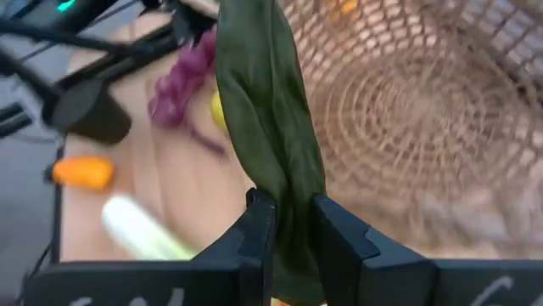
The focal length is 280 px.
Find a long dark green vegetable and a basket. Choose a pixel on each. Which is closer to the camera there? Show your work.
Long dark green vegetable: pixel (267, 127), depth: about 11.0 cm
Basket: pixel (425, 119), depth: about 38.4 cm
Compare the depths: 11.0 < 38.4
Closer to the camera: long dark green vegetable
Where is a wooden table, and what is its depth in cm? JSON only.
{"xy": [170, 184], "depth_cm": 45.3}
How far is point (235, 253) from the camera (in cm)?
6.0
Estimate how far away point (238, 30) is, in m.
0.115
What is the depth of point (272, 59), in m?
0.113
